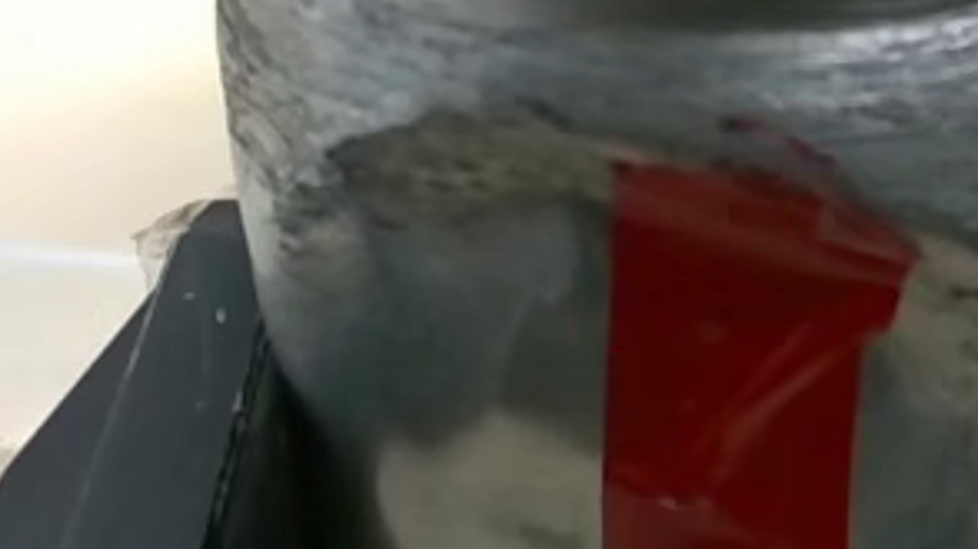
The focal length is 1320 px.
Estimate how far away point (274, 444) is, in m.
0.067
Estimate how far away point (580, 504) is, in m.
0.061
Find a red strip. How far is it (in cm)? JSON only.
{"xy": [690, 497], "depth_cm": 6.0}
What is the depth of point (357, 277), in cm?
6.1
